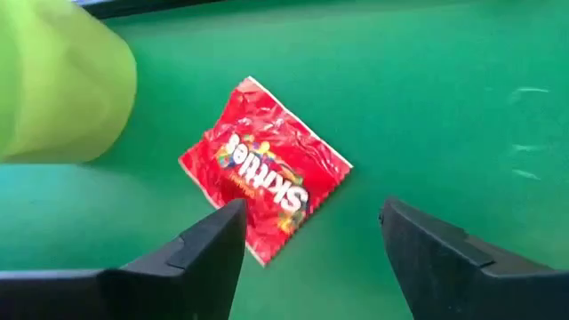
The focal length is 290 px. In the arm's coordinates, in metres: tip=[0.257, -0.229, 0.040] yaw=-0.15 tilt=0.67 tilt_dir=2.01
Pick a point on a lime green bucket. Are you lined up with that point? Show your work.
Lime green bucket: pixel (68, 76)
Going straight down, the gripper lands at: (343, 212)
Offset right in the picture ≈ -0.145 m
Offset up in the picture ≈ 0.077 m
Picture right, in the arm's axes = (cos(yaw), sin(yaw)) = (cos(-0.15), sin(-0.15)) = (0.989, -0.149)
Picture up, in the arm's axes = (-sin(yaw), cos(yaw)) = (0.149, 0.989)
Move = offset right × picture right + offset up × picture up = -0.145 × (0.989, -0.149) + 0.077 × (0.149, 0.989) = (-0.132, 0.098) m
Target = tip + move = (0.257, -0.229) + (-0.132, 0.098) = (0.125, -0.131) m
Length of the move = √((-0.132)² + 0.098²) = 0.164 m
Lined up (within 0.02 m)? 0.164 ≥ 0.02, so no
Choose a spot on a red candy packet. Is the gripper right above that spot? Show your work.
Red candy packet: pixel (260, 160)
Going straight down, the gripper lands at: (343, 212)
Offset right in the picture ≈ -0.045 m
Offset up in the picture ≈ 0.028 m
Picture right, in the arm's axes = (cos(yaw), sin(yaw)) = (cos(-0.15), sin(-0.15)) = (0.989, -0.149)
Picture up, in the arm's axes = (-sin(yaw), cos(yaw)) = (0.149, 0.989)
Move = offset right × picture right + offset up × picture up = -0.045 × (0.989, -0.149) + 0.028 × (0.149, 0.989) = (-0.040, 0.034) m
Target = tip + move = (0.257, -0.229) + (-0.040, 0.034) = (0.217, -0.195) m
Length of the move = √((-0.040)² + 0.034²) = 0.052 m
Lined up (within 0.02 m)? 0.052 ≥ 0.02, so no
